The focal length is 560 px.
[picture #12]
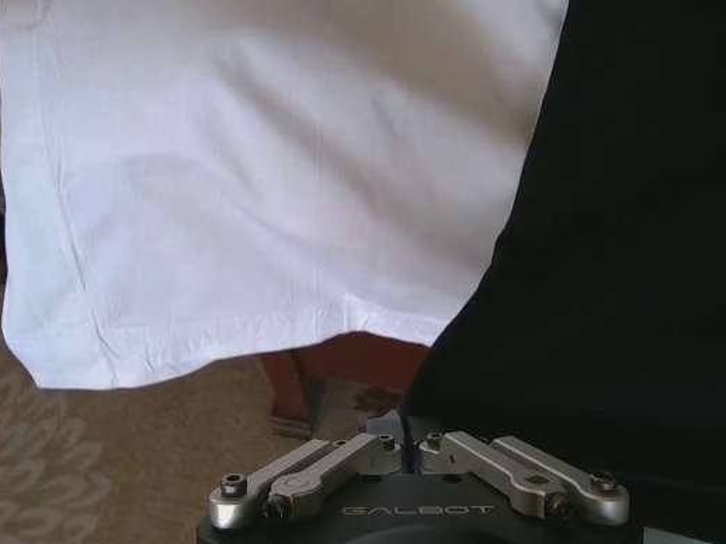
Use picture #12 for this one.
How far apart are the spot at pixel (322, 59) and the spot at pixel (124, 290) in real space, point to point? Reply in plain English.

That's roughly 15.8 centimetres.

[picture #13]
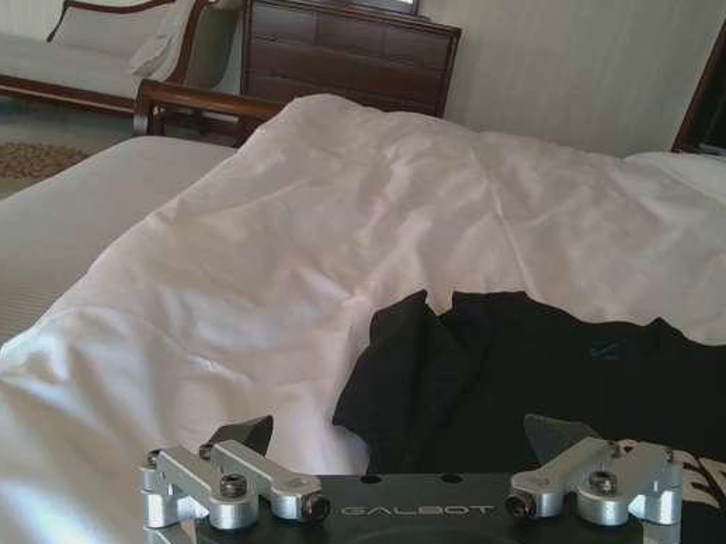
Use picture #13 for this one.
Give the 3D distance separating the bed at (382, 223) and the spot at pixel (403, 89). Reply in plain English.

Around 247.2 centimetres.

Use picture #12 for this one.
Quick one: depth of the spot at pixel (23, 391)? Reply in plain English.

Maybe 91.3 centimetres.

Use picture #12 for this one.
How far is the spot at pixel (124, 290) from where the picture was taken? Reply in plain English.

The spot at pixel (124, 290) sits about 29.7 centimetres away.

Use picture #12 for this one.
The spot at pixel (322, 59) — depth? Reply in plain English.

Approximately 26.3 centimetres.

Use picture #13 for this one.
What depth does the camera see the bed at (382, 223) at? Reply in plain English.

79.0 centimetres from the camera.

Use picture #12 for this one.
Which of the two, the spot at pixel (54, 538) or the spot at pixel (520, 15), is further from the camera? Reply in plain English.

The spot at pixel (54, 538) is further.

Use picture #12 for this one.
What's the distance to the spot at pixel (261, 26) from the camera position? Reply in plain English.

That's 25.8 centimetres.

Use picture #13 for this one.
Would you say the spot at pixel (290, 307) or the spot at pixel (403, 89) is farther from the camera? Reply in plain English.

I think the spot at pixel (403, 89).

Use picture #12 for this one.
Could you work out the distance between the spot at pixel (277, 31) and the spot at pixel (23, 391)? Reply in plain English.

About 89.4 centimetres.

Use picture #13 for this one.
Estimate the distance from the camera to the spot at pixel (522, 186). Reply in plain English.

About 112.2 centimetres from the camera.

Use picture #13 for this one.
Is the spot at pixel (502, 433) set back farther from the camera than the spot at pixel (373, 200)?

nope

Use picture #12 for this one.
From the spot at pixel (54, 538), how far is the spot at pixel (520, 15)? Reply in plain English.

Roughly 88.2 centimetres.

